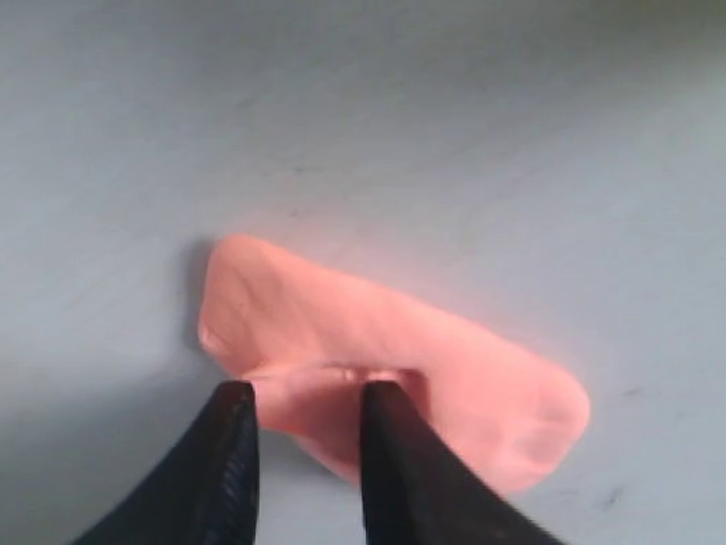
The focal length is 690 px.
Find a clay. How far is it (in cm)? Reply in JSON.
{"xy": [303, 330], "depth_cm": 12.0}
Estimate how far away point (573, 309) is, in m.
0.126
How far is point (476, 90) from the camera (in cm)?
11.3
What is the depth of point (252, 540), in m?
0.109
